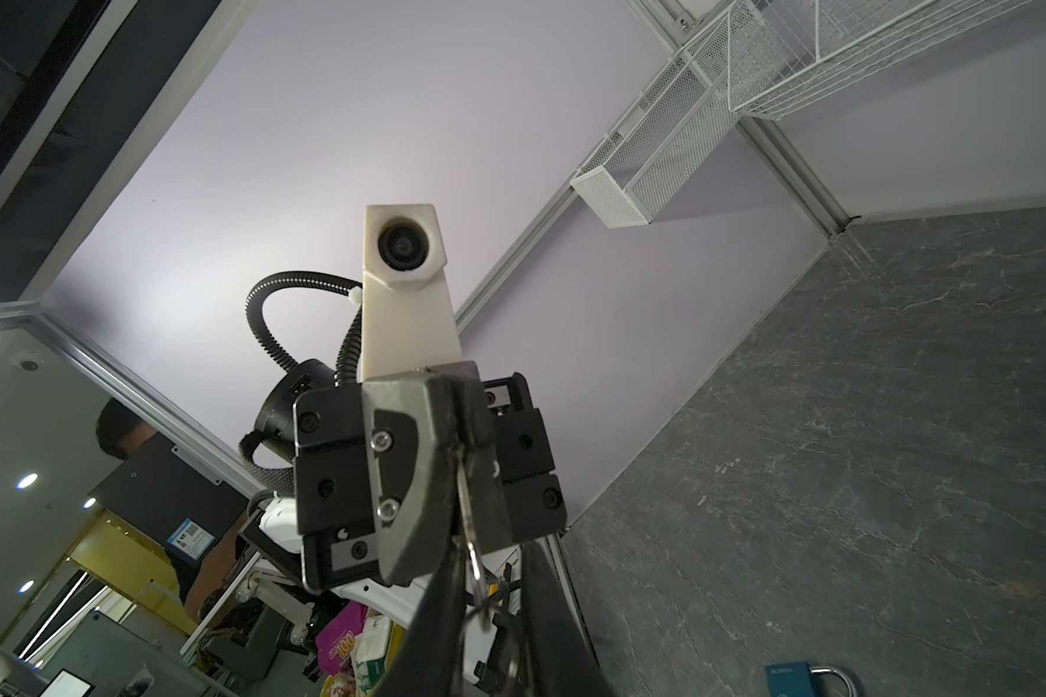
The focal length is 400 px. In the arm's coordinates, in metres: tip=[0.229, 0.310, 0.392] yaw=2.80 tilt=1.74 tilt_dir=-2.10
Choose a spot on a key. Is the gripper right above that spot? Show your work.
Key: at (463, 487)
Spot straight below the gripper: (486, 564)
Gap right in the image ≈ 0.010 m (as if seen from straight overhead; perspective puts the point's pixel left of the landing spot)
Gap up in the image ≈ 0.002 m
Image right, in the arm's axes = (cos(yaw), sin(yaw)) = (cos(2.80), sin(2.80)) = (-0.942, 0.335)
Image up, in the arm's axes = (-sin(yaw), cos(yaw)) = (-0.335, -0.942)
Move = gap right × image right + gap up × image up = 0.010 × (-0.942, 0.335) + 0.002 × (-0.335, -0.942) = (-0.010, 0.001) m
New position = tip + move = (0.229, 0.310) + (-0.010, 0.001) = (0.219, 0.311) m
Length of the move = √((-0.010)² + 0.001²) = 0.010 m
Lined up (within 0.02 m)? 0.010 < 0.02, so yes
